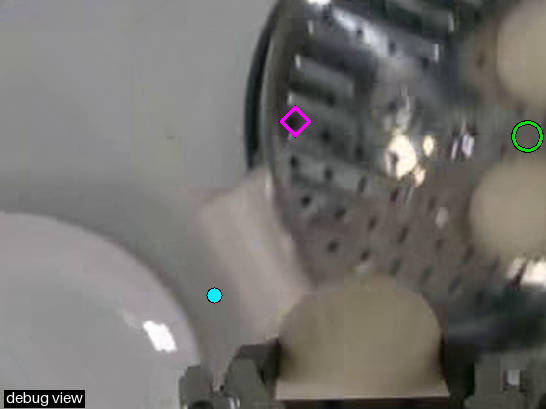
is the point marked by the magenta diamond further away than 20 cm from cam Yes
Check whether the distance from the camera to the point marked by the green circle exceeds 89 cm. No
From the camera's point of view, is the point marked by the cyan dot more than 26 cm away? Yes
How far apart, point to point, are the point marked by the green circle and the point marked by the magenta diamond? Roughly 17.0 cm.
